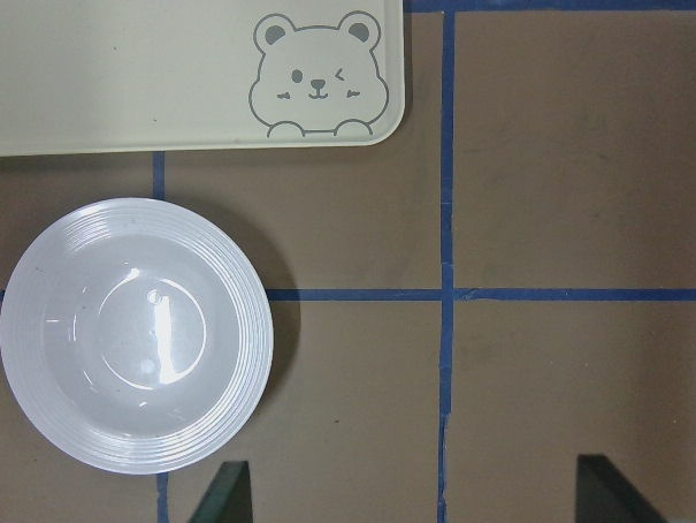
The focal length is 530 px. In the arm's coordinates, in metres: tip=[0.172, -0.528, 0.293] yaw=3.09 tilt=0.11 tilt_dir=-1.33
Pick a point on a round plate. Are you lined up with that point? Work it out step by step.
Round plate: pixel (136, 331)
Going straight down, the gripper lands at: (397, 349)
Gap right in the picture ≈ -0.220 m
Gap up in the picture ≈ 0.019 m
Picture right, in the arm's axes = (cos(yaw), sin(yaw)) = (cos(3.09), sin(3.09)) = (-0.999, 0.052)
Picture up, in the arm's axes = (-sin(yaw), cos(yaw)) = (-0.052, -0.999)
Move = gap right × picture right + gap up × picture up = -0.220 × (-0.999, 0.052) + 0.019 × (-0.052, -0.999) = (0.219, -0.030) m
Target = tip + move = (0.172, -0.528) + (0.219, -0.030) = (0.391, -0.558) m
Distance to move = √(0.219² + (-0.030)²) = 0.221 m
Lined up (within 0.02 m)? 0.221 ≥ 0.02, so no
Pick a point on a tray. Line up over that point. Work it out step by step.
Tray: pixel (131, 74)
Going straight down, the gripper lands at: (397, 349)
Gap right in the picture ≈ -0.217 m
Gap up in the picture ≈ 0.233 m
Picture right, in the arm's axes = (cos(yaw), sin(yaw)) = (cos(3.09), sin(3.09)) = (-0.999, 0.052)
Picture up, in the arm's axes = (-sin(yaw), cos(yaw)) = (-0.052, -0.999)
Move = gap right × picture right + gap up × picture up = -0.217 × (-0.999, 0.052) + 0.233 × (-0.052, -0.999) = (0.205, -0.244) m
Target = tip + move = (0.172, -0.528) + (0.205, -0.244) = (0.377, -0.772) m
Distance to move = √(0.205² + (-0.244)²) = 0.319 m
Lined up before the move (within 0.02 m)? 0.319 ≥ 0.02, so no
